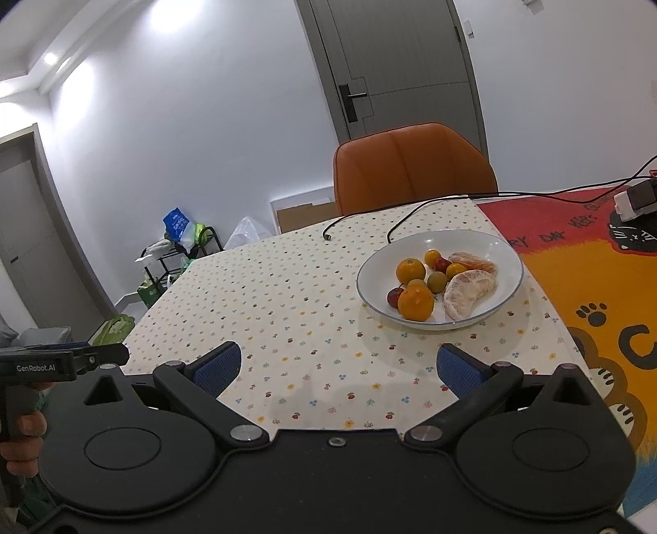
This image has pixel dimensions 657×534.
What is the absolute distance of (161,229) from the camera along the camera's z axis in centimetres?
200.5

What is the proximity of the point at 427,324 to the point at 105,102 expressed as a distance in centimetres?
253.7

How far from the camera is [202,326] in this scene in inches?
17.44

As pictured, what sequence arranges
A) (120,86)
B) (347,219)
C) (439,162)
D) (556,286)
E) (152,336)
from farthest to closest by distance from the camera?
(120,86)
(439,162)
(347,219)
(152,336)
(556,286)

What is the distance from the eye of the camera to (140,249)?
2.111 m

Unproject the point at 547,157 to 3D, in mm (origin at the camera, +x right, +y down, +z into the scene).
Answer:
(821, -448, 929)

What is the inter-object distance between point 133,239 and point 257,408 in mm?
2419

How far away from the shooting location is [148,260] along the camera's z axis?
6.141 feet

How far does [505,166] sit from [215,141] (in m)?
1.690

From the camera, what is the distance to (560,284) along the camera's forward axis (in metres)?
0.306

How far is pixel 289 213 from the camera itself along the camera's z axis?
181.9cm

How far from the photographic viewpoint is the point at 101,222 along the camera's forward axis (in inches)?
79.29

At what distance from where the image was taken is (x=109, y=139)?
1.660 meters

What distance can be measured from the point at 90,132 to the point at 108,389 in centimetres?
267.4

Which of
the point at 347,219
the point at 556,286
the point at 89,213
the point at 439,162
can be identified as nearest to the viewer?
the point at 556,286

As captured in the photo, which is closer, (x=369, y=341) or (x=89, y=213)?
(x=369, y=341)

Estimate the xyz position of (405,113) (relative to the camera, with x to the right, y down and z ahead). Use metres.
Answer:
(0.378, -0.883, 1.521)

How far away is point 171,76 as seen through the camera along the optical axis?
4.763 ft

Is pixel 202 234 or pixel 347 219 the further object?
pixel 202 234

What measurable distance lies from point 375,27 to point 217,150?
3.948 feet

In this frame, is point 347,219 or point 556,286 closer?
point 556,286

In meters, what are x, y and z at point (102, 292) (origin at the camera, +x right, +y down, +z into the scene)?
(-2.093, 0.180, 2.133)

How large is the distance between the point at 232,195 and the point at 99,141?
4.192 feet
